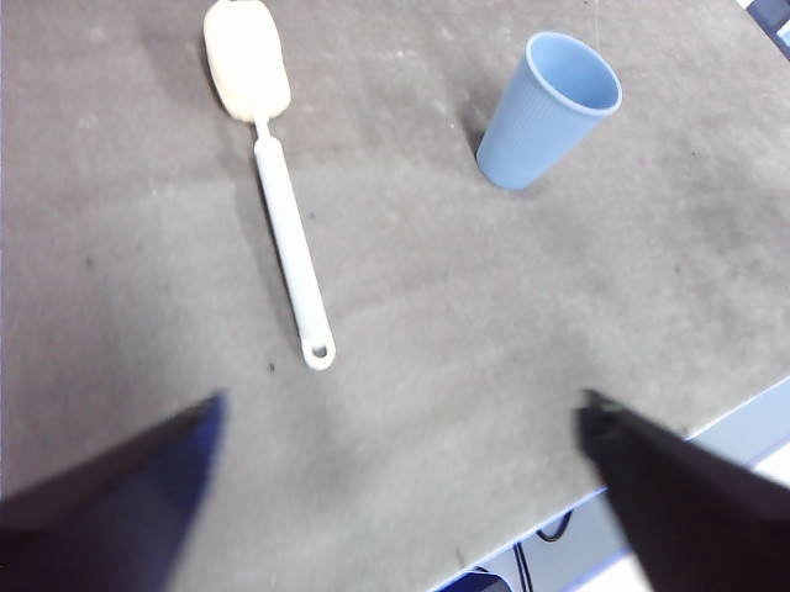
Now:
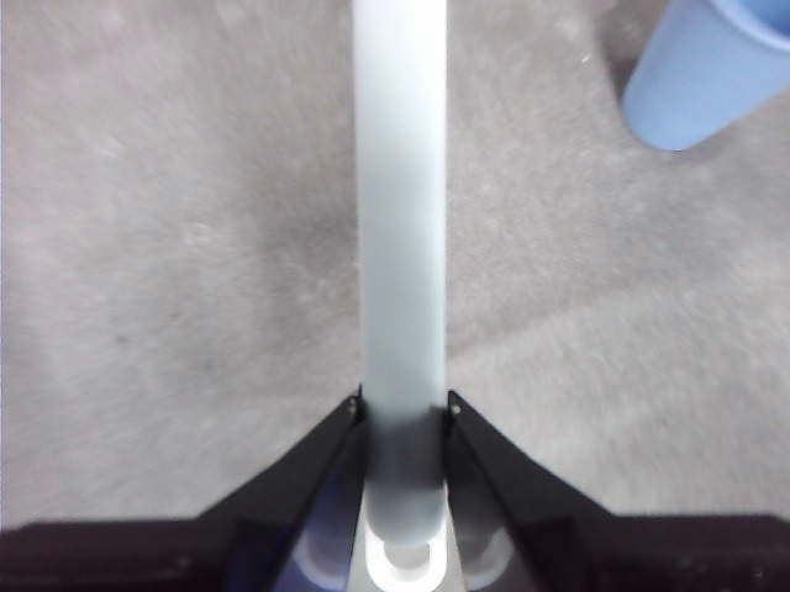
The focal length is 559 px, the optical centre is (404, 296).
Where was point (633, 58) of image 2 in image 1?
[482, 131]
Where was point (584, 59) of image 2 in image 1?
[451, 126]
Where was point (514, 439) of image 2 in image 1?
[413, 361]
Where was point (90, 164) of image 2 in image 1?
[71, 130]
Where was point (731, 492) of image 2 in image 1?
[561, 406]
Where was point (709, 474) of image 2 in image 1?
[545, 393]
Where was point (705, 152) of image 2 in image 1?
[530, 193]
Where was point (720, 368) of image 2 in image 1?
[548, 326]
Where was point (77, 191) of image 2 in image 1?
[57, 147]
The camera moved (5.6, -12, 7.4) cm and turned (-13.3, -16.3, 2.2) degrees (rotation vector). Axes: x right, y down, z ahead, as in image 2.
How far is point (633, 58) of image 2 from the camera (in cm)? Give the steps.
Match in image 1: (482, 131)
Lens distortion: small
Without the rotation = (482, 131) rotated by (13.3, 16.3, -2.2) degrees = (665, -55)
Disparity in y = -55 - 58 = -113 px
Pixels from centre = -55 - 296 = -351 px
Depth = (focal length * move down - pixels from centre * move ahead) / disparity = (559 * (-12) - (-351) * 7.4) / (-113) = (-6708 - (-2597.4)) / (-113) = -4110.6 / (-113) = 36.4 cm
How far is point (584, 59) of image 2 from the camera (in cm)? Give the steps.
Match in image 1: (451, 126)
Lens distortion: small
Without the rotation = (451, 126) rotated by (13.3, 16.3, -2.2) degrees = (625, -55)
Disparity in y = -55 - 59 = -114 px
Pixels from centre = -55 - 296 = -351 px
Depth = (focal length * move down - pixels from centre * move ahead) / disparity = (559 * (-12) - (-351) * 7.4) / (-114) = (-6708 - (-2597.4)) / (-114) = -4110.6 / (-114) = 36.1 cm
